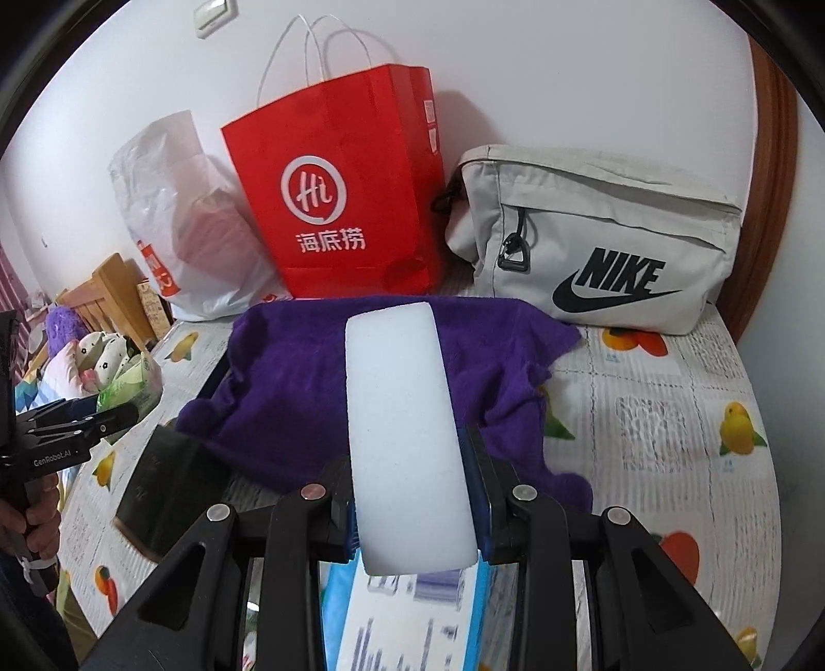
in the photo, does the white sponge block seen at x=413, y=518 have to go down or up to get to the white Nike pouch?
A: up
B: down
A
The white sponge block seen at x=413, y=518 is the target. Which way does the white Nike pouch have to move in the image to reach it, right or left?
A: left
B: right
A
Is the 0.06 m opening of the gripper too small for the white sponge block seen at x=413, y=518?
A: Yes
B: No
B
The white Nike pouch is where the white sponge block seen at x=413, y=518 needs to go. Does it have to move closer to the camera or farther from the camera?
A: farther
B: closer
A
